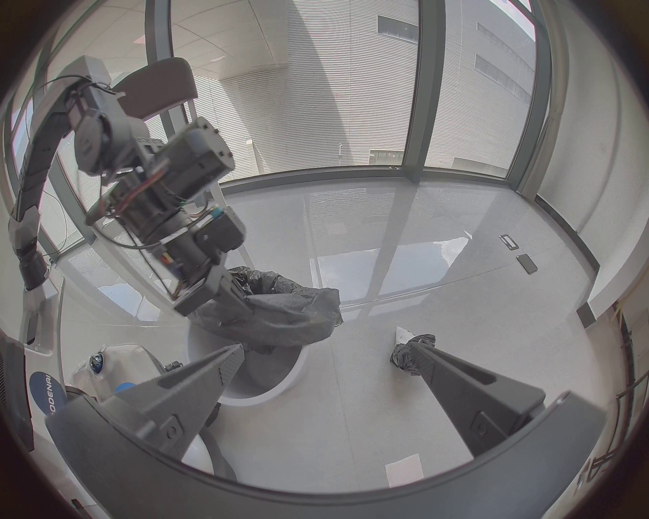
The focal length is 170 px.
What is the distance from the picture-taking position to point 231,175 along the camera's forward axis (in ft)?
3.201

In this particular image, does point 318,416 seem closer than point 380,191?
Yes

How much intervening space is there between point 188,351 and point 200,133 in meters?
0.292

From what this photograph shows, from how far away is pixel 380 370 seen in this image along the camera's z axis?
38.0 cm

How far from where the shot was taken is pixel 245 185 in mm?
989

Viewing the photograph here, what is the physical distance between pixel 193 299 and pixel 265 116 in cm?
106.6

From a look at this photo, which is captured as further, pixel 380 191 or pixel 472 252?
pixel 380 191

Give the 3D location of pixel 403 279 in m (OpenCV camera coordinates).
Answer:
(0.266, 0.064, 0.556)

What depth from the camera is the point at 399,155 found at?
41.12 inches

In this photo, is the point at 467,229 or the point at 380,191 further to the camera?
the point at 380,191

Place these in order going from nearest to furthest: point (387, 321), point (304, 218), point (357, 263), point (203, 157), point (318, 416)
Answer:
point (203, 157)
point (318, 416)
point (387, 321)
point (357, 263)
point (304, 218)

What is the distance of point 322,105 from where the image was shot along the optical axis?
2.532 feet

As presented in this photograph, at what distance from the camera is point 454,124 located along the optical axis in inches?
33.44

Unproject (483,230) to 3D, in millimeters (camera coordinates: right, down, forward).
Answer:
(842, -160, 715)

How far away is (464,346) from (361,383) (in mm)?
321

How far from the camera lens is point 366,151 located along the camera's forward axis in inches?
39.67

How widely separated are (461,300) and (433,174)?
1039 mm

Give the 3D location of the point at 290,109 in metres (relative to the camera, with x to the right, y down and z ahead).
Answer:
(-0.188, -0.828, 0.765)

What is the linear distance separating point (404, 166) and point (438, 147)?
0.323 meters

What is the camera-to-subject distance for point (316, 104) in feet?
2.499

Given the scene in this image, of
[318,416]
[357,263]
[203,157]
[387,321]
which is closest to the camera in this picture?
[203,157]

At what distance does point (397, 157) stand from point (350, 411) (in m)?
1.367

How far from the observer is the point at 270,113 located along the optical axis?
756 millimetres
